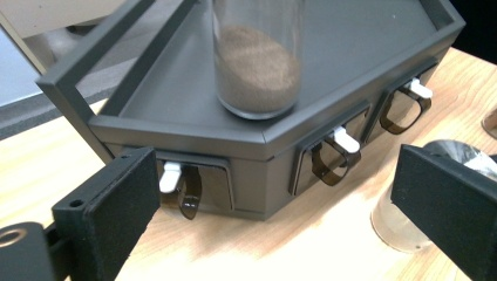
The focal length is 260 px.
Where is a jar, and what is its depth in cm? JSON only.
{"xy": [256, 25], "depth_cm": 14.5}
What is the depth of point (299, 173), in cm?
20.7
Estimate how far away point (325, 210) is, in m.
0.252
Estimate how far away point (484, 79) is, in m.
0.380
